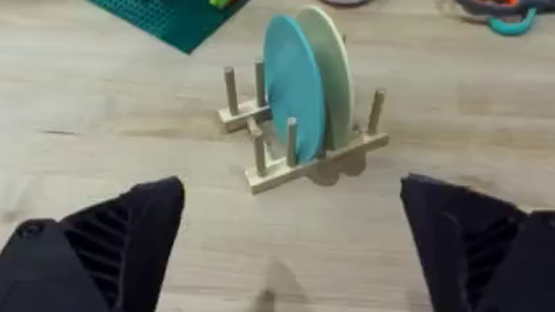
Prompt: Length of the straight line joining the rack at (292,146) and the teal plate at (287,83)?
Response: ~0.051 meters

Prompt: Tell me which of the rack at (292,146) and the spot at (355,75) sits nearer to the lens.
Response: The rack at (292,146)

Prompt: From the camera, how far is the teal plate at (287,83)?
Response: ~0.381 meters

Prompt: What's the camera depth reading for the spot at (38,174)?
Response: ~0.418 meters

